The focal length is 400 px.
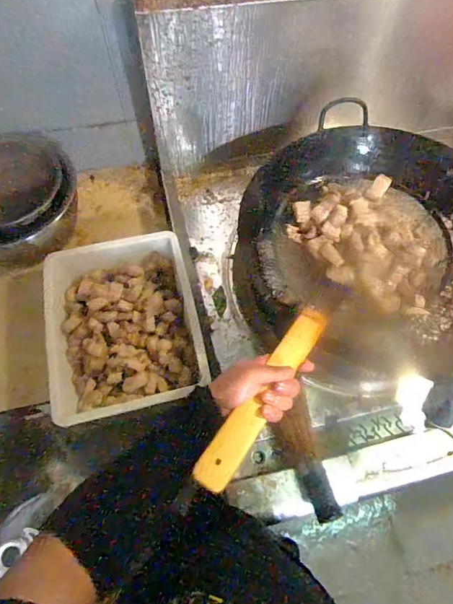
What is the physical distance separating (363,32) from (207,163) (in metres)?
0.526

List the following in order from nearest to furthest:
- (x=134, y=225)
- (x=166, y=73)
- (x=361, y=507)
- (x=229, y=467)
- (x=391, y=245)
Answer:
(x=229, y=467) < (x=391, y=245) < (x=166, y=73) < (x=134, y=225) < (x=361, y=507)

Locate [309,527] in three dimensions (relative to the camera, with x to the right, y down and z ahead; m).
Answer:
(0.292, 0.788, 1.403)

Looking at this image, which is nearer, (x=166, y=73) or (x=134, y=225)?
(x=166, y=73)

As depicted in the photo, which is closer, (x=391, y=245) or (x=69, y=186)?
(x=391, y=245)

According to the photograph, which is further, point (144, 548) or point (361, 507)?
point (361, 507)

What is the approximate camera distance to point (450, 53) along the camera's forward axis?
107.5 cm

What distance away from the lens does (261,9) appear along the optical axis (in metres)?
0.731

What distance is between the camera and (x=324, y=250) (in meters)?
0.646

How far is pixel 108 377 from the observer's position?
30.54 inches

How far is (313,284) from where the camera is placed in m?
0.739

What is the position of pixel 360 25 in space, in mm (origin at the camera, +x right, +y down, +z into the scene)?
(336, -694, 996)

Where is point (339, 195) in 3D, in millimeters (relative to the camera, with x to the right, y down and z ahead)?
(187, -177, 659)

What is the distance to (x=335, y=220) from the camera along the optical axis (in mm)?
647

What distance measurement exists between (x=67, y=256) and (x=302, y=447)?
1.975ft

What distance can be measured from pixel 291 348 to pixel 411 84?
1.000 m

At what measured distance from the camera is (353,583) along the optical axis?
1346mm

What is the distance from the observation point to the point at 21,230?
838 millimetres

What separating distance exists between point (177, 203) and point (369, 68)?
0.650 meters

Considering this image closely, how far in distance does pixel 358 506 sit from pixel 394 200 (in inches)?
44.02

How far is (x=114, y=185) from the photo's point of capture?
43.60 inches

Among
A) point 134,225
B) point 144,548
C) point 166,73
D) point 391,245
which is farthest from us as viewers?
point 134,225

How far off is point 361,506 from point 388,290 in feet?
3.681
